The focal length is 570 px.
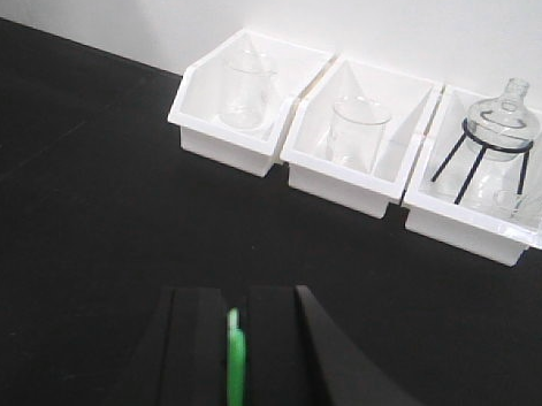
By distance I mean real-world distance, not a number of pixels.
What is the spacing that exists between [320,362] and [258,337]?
1.2 centimetres

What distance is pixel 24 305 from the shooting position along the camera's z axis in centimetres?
54.5

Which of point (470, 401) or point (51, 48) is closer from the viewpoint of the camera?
point (470, 401)

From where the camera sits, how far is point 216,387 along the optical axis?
0.088 metres

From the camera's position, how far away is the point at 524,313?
2.103 ft

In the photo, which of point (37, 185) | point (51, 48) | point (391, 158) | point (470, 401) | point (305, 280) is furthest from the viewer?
point (51, 48)

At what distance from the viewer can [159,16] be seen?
3.072 feet

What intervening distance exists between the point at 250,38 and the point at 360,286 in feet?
1.459

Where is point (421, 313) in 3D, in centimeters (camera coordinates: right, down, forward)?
(15.7, 11.5, 61.6)

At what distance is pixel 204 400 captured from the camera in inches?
3.33

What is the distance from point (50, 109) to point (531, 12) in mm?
670

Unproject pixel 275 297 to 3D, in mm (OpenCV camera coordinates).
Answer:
(1, 18, 112)

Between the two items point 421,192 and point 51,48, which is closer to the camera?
point 421,192

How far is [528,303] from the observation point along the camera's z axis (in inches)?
25.79

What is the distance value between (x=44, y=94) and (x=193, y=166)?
0.287 m

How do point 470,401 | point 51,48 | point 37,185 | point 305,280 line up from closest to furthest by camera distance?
point 470,401 < point 305,280 < point 37,185 < point 51,48

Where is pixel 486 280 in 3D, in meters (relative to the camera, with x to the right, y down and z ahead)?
(0.243, 0.087, 0.674)

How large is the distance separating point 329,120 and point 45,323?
1.443ft

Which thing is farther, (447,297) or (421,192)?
(421,192)

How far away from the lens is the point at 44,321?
1.748 ft

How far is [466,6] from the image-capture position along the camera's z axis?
760 mm

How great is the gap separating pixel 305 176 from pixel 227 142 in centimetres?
11.1

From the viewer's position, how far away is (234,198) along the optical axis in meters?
0.724
